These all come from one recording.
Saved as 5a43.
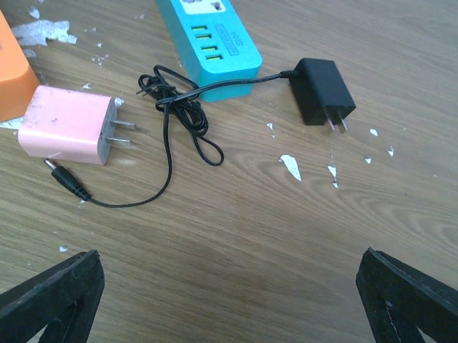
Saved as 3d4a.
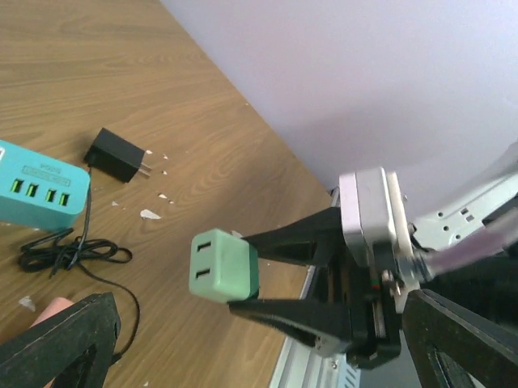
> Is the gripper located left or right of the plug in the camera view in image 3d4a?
right
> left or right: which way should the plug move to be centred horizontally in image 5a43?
left
